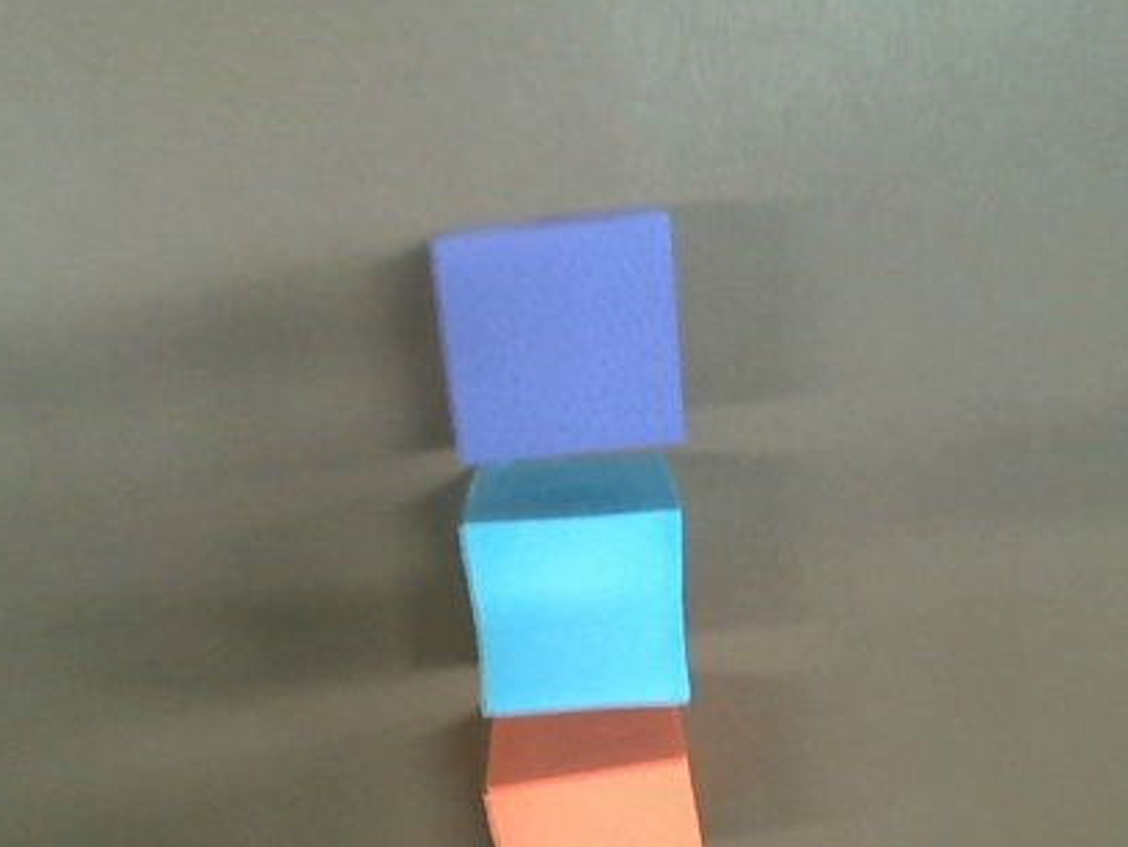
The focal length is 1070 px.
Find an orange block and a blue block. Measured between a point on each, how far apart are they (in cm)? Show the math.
Orange block: at (590, 807), depth ≈ 32.2 cm
Blue block: at (559, 320), depth ≈ 27.6 cm
Gap in the image plane ≈ 14.0 cm
Depth gap = 32.2 - 27.6 = 4.6 cm
Total distance = √(gap in the image plane² + depth gap²) = √(14.0² + 4.6²) = 14.7 cm
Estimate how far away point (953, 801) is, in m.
0.386
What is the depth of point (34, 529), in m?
0.362
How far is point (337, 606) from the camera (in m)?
0.368
